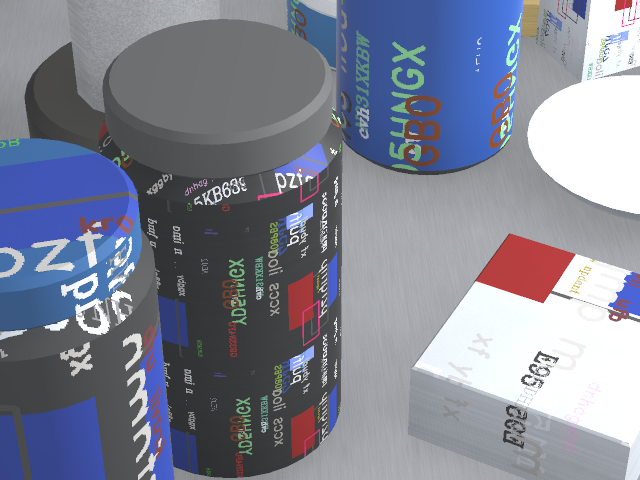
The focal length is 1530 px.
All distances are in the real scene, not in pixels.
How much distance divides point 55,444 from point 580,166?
0.317m

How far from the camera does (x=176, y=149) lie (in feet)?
1.350

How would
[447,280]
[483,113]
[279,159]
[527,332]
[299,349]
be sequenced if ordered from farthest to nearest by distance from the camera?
[483,113]
[447,280]
[527,332]
[299,349]
[279,159]

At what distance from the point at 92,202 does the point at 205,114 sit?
0.224ft

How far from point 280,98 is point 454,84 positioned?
182 millimetres

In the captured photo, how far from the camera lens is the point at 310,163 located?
0.428 meters

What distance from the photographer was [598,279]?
1.709 feet

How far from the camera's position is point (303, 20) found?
2.223 ft

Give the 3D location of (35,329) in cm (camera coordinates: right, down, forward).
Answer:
(-6.4, 2.0, 34.5)

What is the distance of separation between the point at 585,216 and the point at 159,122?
239mm

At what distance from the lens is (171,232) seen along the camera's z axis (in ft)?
1.398

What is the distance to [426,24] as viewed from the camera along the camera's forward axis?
0.575 metres

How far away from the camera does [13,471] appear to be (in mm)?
366

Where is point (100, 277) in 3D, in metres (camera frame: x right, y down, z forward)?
(-0.049, 0.008, 0.345)

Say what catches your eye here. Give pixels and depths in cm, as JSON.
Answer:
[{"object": "jar", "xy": [237, 234], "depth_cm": 42.4}]

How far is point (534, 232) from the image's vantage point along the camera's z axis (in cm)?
59.2

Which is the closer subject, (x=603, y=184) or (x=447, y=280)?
(x=447, y=280)

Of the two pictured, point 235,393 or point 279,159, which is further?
point 235,393
